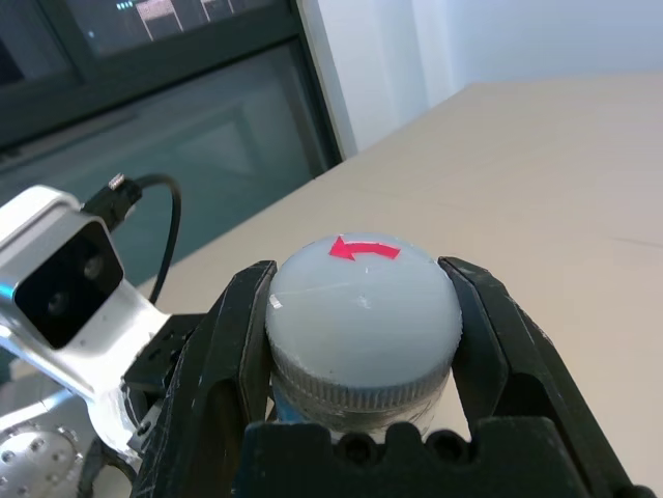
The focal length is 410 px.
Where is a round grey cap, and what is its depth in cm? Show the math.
Position in the image: (363, 317)
Edges: (268, 334), (460, 334)
Size in pixels = 460 − 268 = 192 px
Actual size ≈ 4.8 cm
Distance = focal length × actual size ÷ size in pixels = 410 × 4.8 ÷ 192 = 10.2 cm
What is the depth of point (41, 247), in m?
0.145
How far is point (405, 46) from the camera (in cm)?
107.0
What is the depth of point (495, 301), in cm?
9.9
